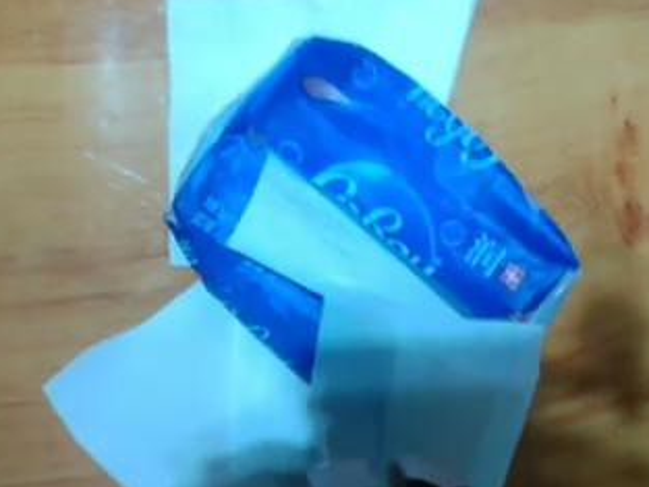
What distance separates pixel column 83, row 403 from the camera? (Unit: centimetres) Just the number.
40
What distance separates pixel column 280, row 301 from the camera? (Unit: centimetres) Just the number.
37
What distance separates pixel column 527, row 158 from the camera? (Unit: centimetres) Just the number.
41
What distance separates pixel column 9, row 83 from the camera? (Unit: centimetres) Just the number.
39
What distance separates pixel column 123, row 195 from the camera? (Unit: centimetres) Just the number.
40
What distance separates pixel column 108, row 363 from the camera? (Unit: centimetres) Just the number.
40
